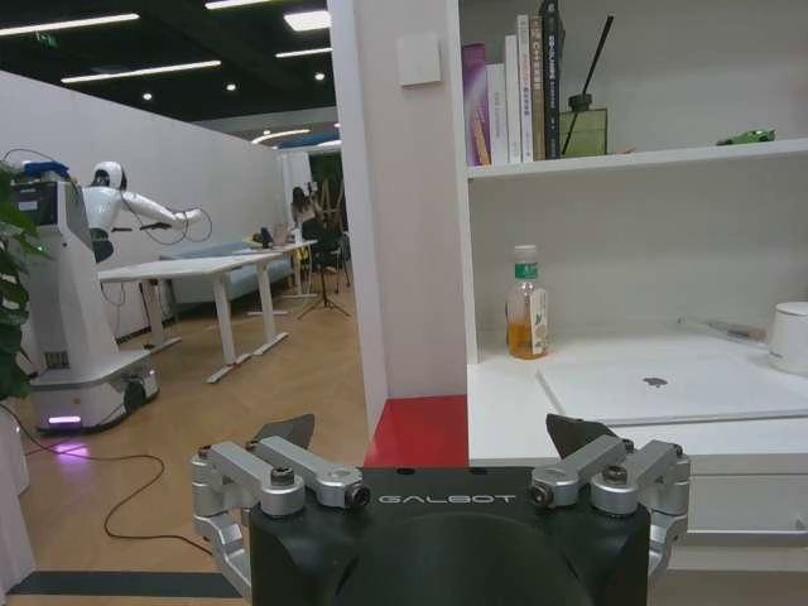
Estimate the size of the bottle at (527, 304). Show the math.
Real size ≈ 20.3 cm
Opposite edges: (527, 245), (527, 359)
Size in the image = 359 − 245 = 114 px
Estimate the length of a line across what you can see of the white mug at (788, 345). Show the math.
Real size ≈ 10.3 cm
Opposite edges: (788, 303), (788, 371)
Size in the image = 371 − 303 = 68 px
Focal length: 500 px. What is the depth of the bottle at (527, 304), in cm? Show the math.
Depth = focal length × real size / size in the image = 500 × 20.3 / 114 = 89.0 cm
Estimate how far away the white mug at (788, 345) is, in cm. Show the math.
Depth = focal length × real size / size in the image = 500 × 10.3 / 68 = 75.7 cm
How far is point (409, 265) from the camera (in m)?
1.127
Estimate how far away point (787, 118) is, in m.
0.965
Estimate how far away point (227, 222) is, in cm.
615.8
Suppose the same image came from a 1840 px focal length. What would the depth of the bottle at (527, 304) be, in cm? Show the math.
Depth = focal length × real size / size in the image = 1840 × 20.3 / 114 = 327.6 cm
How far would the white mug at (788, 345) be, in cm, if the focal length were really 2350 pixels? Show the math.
Depth = focal length × real size / size in the image = 2350 × 10.3 / 68 = 356.0 cm
